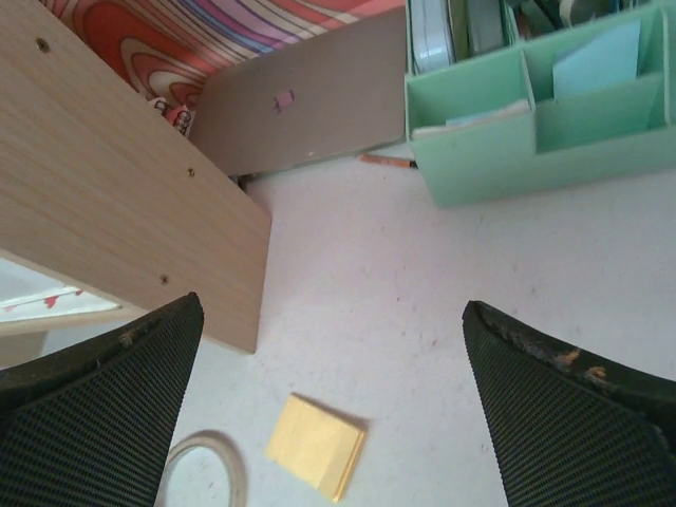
- the point at (52, 426) camera distance: 7.3 cm.
- the point at (561, 377) compared to the point at (189, 218), nearer: The point at (561, 377).
- farther from viewpoint the point at (173, 376) vs the point at (650, 412): The point at (173, 376).
- the point at (387, 106) distance to camera: 43.5 cm.
- est. distance the point at (173, 376) to the point at (189, 218): 22.2 cm.
- the point at (473, 273) distance from viewpoint: 32.9 cm.
